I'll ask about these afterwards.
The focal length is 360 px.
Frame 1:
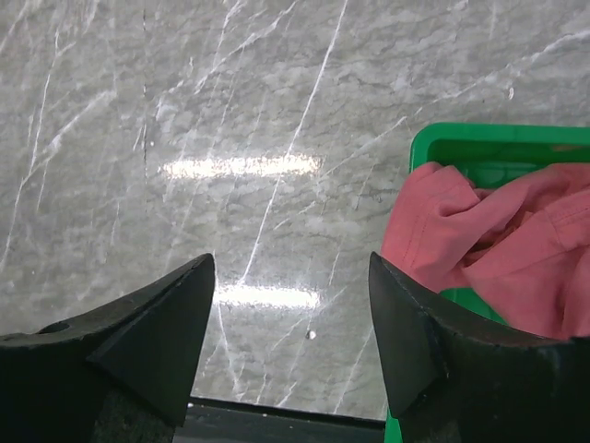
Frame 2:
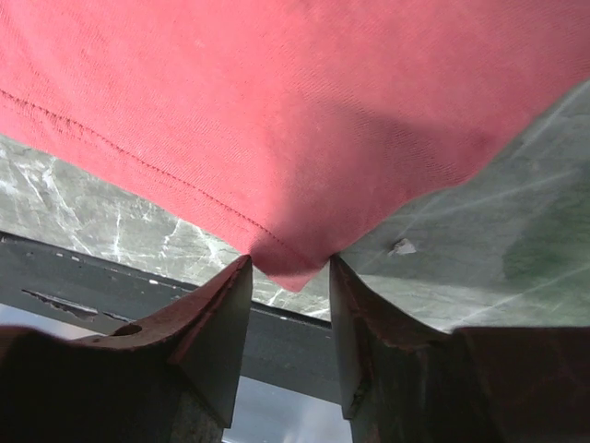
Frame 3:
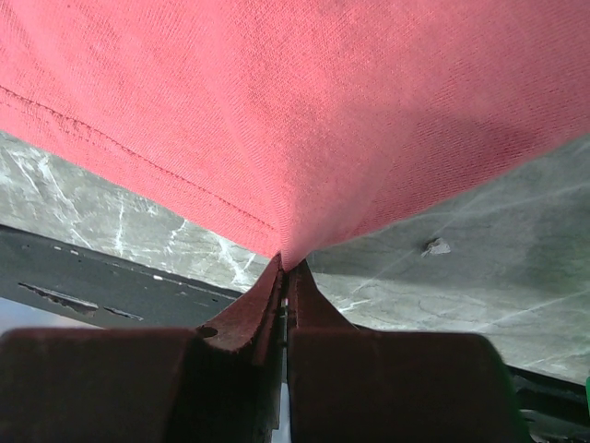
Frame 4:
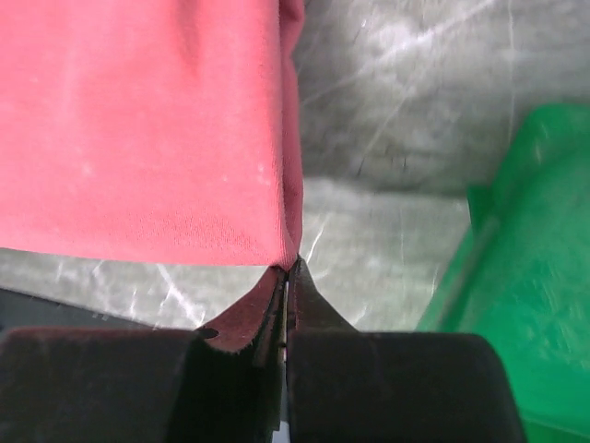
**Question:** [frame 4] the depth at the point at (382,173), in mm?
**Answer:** 167 millimetres.

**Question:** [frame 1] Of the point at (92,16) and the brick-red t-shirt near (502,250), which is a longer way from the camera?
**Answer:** The point at (92,16).

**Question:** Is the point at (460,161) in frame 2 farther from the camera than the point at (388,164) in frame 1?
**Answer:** No.

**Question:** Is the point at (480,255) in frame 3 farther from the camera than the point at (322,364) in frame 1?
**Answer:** No.

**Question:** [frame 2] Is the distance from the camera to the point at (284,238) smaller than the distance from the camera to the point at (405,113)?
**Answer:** No.

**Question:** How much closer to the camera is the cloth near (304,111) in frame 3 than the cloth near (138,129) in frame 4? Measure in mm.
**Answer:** 50 millimetres.

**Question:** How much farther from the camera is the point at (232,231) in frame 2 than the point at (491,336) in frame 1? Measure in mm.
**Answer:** 77 millimetres.

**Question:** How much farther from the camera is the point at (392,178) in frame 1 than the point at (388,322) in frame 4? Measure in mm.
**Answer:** 77 millimetres.

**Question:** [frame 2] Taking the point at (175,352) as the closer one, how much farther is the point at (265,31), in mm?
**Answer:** 22 millimetres.

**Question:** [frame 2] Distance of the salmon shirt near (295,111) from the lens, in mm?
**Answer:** 100 millimetres.

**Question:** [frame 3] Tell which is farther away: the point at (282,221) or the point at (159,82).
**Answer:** The point at (282,221).

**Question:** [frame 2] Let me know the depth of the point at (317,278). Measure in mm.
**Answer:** 162 millimetres.

